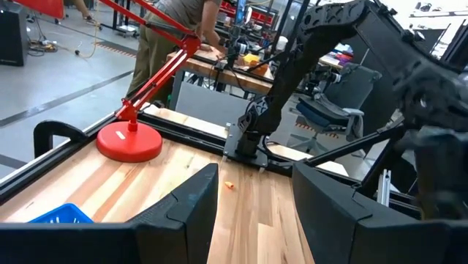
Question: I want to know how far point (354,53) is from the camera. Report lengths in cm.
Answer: Approx. 356.0 cm.

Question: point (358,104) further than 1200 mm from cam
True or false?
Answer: True.

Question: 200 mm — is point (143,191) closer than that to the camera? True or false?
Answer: False.

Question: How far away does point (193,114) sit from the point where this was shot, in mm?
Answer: Approx. 1640 mm.

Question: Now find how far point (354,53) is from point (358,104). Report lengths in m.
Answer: Approx. 1.534 m.

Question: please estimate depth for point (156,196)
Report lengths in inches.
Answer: Approx. 18.2 in.

